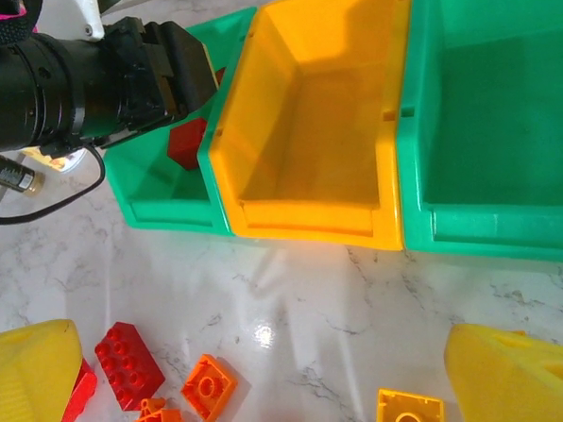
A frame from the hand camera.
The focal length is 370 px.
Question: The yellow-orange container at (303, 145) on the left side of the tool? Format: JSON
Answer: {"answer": false}

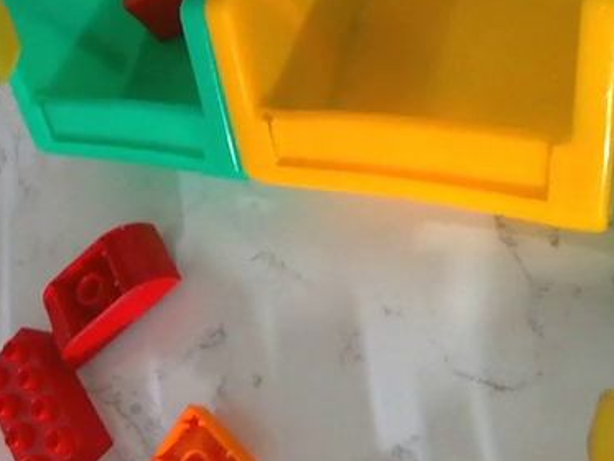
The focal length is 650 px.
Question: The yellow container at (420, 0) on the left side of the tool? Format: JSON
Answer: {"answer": false}

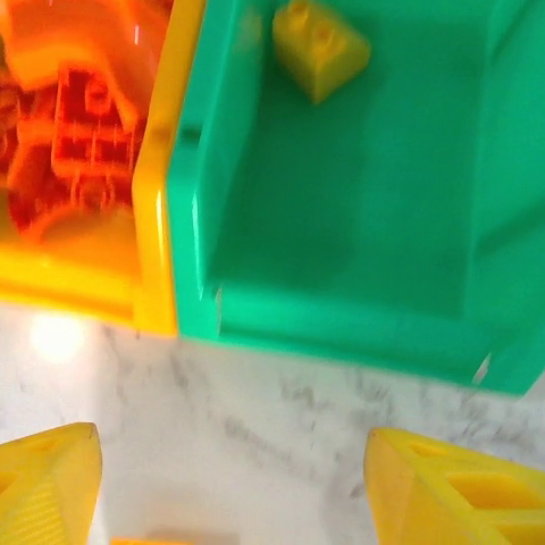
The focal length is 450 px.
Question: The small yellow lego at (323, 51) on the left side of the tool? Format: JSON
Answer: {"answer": false}

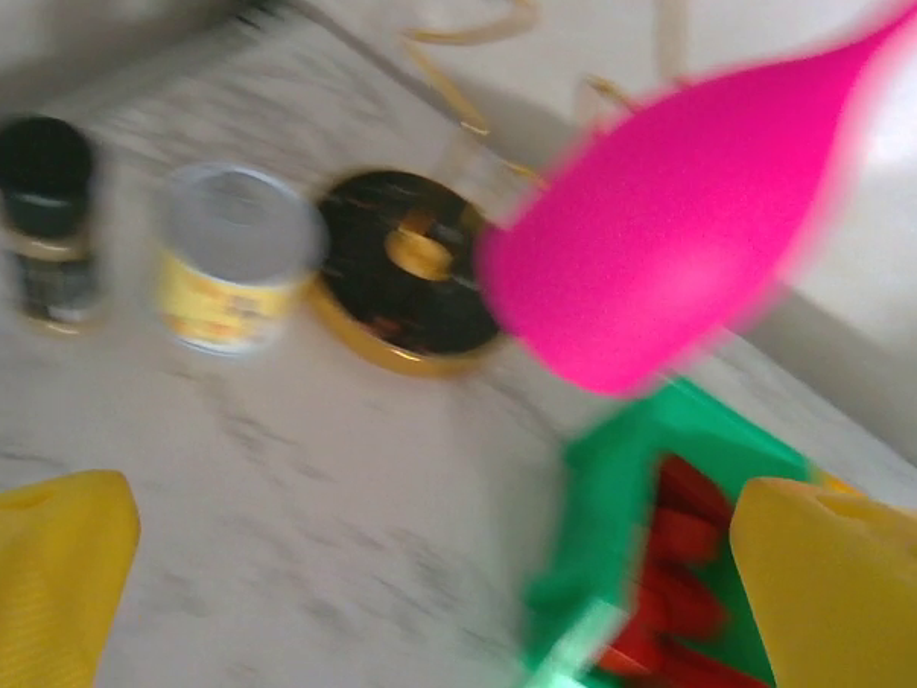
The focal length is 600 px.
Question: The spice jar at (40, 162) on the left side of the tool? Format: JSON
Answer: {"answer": true}

